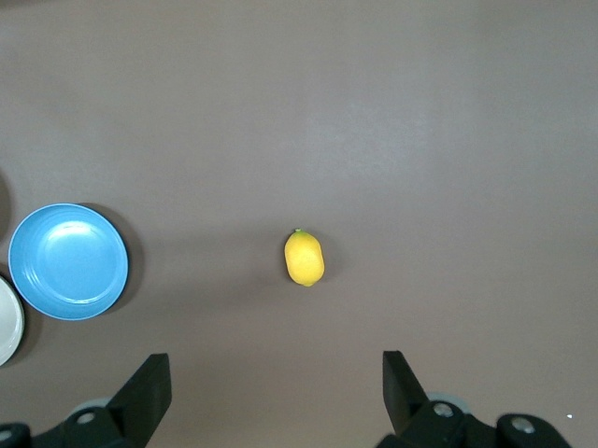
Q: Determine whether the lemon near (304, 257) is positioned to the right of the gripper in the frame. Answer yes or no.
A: Yes
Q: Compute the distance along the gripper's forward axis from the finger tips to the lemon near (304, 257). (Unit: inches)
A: 15.6
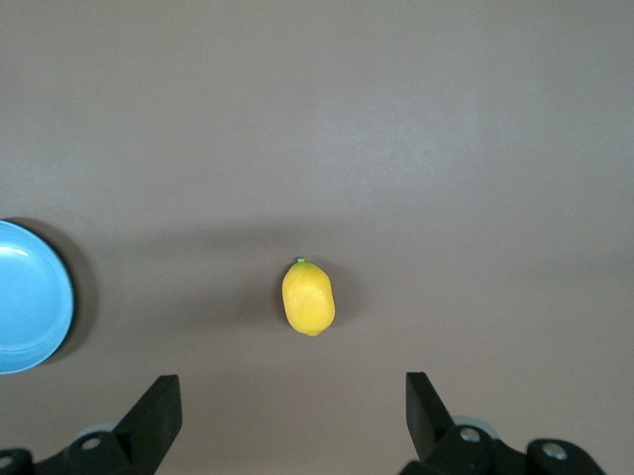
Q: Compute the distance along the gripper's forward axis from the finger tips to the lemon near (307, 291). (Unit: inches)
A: 10.8
